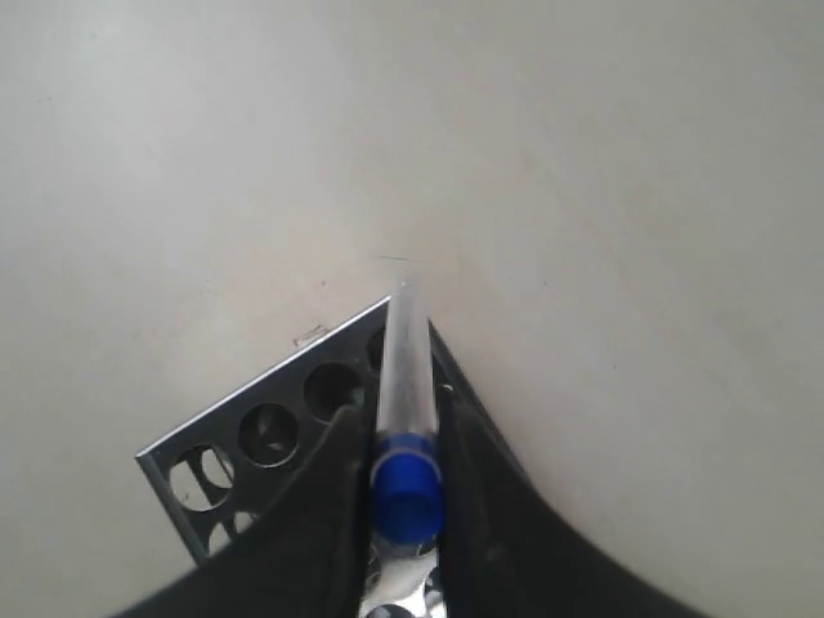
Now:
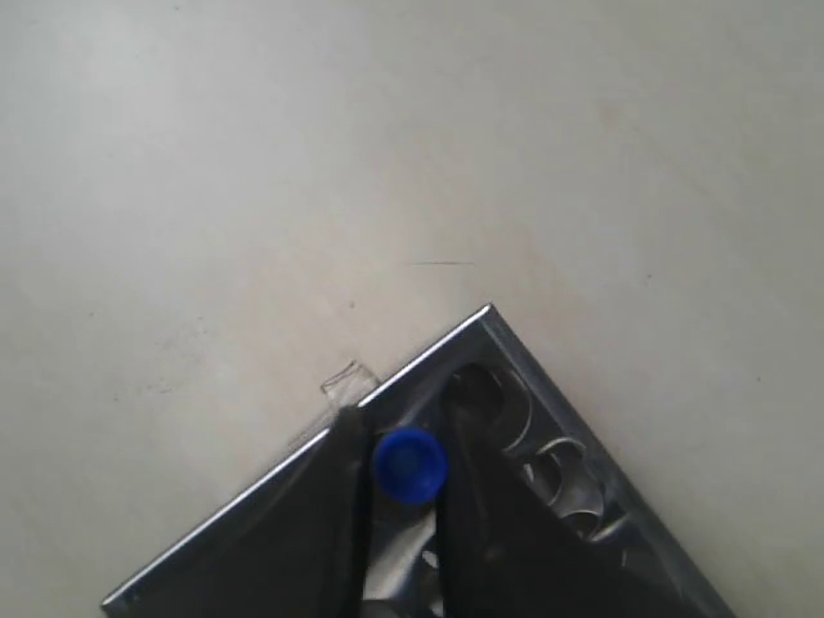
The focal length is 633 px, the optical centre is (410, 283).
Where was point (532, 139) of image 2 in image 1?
[471, 171]
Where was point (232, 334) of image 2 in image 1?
[229, 296]
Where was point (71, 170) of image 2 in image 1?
[115, 159]
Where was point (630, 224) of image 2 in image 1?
[536, 242]
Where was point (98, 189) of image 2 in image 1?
[135, 176]
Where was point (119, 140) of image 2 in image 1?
[154, 140]
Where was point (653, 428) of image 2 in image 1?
[537, 393]
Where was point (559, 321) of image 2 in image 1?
[477, 308]
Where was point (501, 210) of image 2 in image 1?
[442, 222]
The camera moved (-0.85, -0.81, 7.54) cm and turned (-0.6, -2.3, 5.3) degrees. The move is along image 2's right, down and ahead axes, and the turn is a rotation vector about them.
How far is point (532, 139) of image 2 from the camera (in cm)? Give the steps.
In image 1: (471, 171)
Lens distortion: small
Corrected for the turn = (471, 171) rotated by (0.6, 2.3, -5.3) degrees = (486, 157)
Disparity in x = 486 - 532 = -46 px
Pixels from centre = 486 - 410 = 76 px
Depth = (focal length * move right - pixels from centre * move ahead) / disparity = (633 * (-0.85) - 76 * 7.54) / (-46) = (-538.05 - 573.04) / (-46) = -1111.09 / (-46) = 24.2 cm
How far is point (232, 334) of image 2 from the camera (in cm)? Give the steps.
In image 1: (229, 296)
Lens distortion: small
Corrected for the turn = (229, 296) rotated by (0.6, 2.3, -5.3) degrees = (258, 305)
Disparity in y = 305 - 334 = -29 px
Pixels from centre = 305 - 283 = 22 px
Depth = (focal length * move down - pixels from centre * move ahead) / disparity = (633 * (-0.81) - 22 * 7.54) / (-29) = (-512.73 - 165.88) / (-29) = -678.61 / (-29) = 23.4 cm
